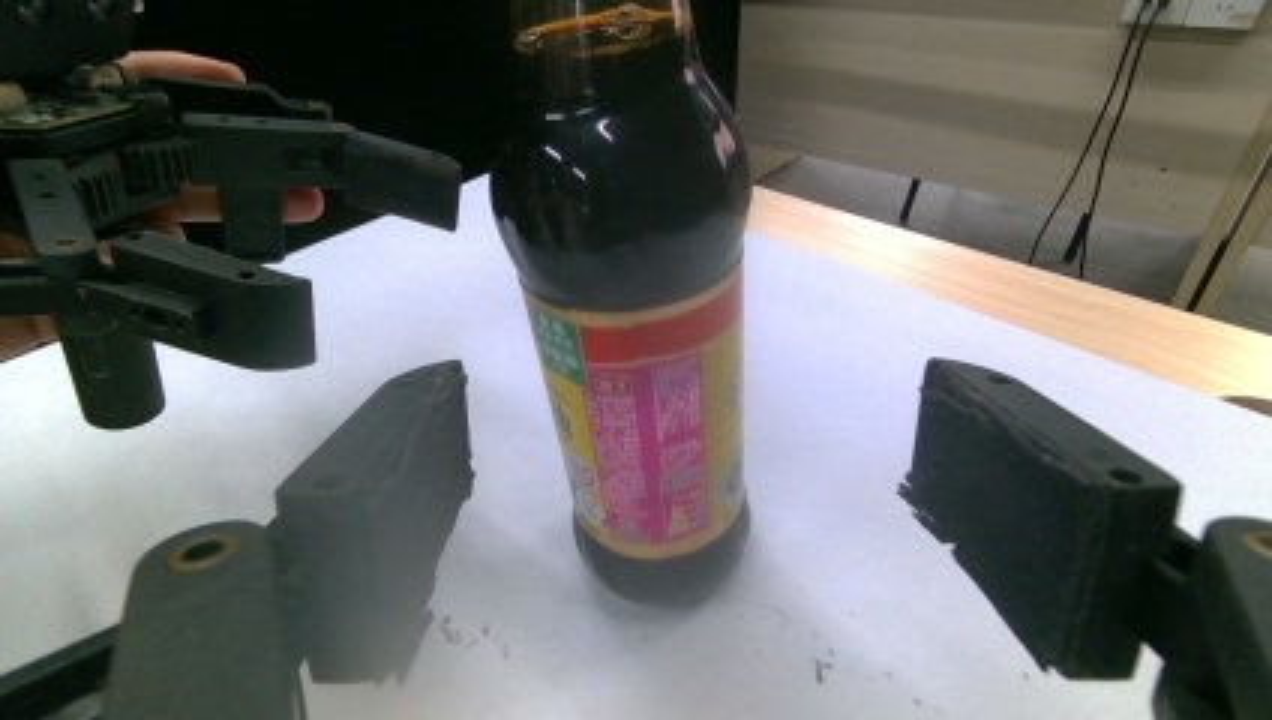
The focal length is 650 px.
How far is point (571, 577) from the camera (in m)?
0.250
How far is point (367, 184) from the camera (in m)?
0.216
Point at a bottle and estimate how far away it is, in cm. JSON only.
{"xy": [619, 175], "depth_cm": 13.9}
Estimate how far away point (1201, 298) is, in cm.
121.3
